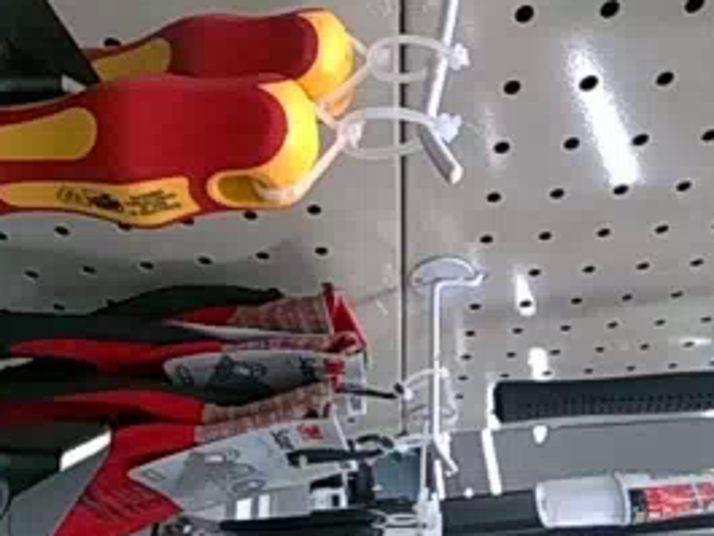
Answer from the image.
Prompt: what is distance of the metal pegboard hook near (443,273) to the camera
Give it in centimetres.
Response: 30.8 cm

